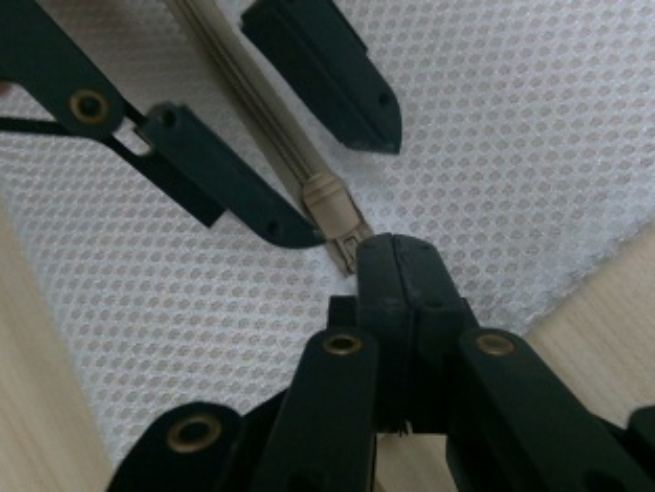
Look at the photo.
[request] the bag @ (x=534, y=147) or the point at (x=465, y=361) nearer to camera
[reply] The point at (x=465, y=361)
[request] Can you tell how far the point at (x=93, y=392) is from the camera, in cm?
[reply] 12.2 centimeters
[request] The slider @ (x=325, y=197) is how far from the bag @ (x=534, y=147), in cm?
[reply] 5.3 centimeters
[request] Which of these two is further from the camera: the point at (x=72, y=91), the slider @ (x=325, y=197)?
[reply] The slider @ (x=325, y=197)
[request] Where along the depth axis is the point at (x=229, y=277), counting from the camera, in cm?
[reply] 11.9 centimeters
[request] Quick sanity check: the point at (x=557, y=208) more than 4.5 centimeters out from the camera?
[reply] Yes
